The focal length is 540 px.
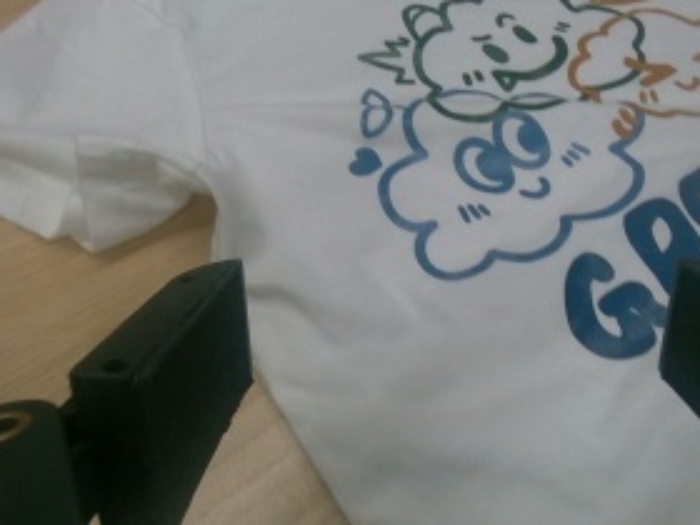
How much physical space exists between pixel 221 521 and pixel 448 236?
4.52 inches

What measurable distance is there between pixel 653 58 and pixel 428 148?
12.6 centimetres

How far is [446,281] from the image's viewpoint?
0.18m

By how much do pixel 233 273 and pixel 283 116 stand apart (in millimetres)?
147

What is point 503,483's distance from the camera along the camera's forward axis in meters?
0.15

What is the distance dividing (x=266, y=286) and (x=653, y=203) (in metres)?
0.14

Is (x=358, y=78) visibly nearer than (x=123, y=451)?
No

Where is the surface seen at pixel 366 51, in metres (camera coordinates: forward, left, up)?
(0.247, -0.008, 0.096)

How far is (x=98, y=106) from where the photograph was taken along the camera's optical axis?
231 mm

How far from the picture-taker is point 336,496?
0.495 feet

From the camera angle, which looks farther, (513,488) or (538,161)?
(538,161)

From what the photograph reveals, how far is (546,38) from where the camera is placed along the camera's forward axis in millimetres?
251

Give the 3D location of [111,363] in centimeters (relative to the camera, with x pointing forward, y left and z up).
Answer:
(7.0, 2.9, -1.3)

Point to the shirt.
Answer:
(468, 333)

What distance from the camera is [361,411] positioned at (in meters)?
0.16

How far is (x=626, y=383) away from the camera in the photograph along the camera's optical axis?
16.1cm

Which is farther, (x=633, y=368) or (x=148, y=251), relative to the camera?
(x=148, y=251)

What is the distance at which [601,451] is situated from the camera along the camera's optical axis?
15.2 centimetres
